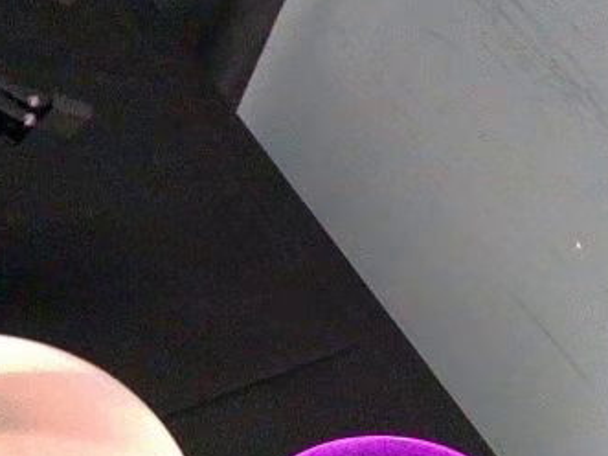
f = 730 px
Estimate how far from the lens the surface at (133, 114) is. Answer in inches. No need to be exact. 21 inches.
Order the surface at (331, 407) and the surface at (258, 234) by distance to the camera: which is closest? Pretty sure it's the surface at (331, 407).
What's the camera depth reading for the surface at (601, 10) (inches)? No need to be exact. The camera is 28 inches from the surface at (601, 10).
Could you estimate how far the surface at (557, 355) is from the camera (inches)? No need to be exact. The depth is 30 inches.
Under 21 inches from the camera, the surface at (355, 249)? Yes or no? no
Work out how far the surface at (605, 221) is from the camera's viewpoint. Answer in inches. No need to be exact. 28 inches or so.
